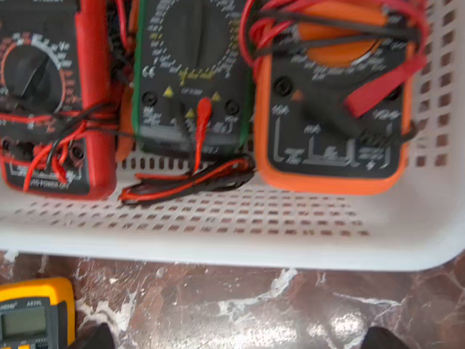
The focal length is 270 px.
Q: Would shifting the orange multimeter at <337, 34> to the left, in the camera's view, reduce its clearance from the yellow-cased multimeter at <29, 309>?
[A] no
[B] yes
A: B
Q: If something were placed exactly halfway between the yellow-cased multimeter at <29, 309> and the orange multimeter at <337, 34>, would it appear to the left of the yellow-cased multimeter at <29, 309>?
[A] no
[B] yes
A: A
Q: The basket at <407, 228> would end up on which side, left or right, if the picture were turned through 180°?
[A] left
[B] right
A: A
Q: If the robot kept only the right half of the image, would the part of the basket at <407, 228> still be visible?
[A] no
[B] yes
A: B
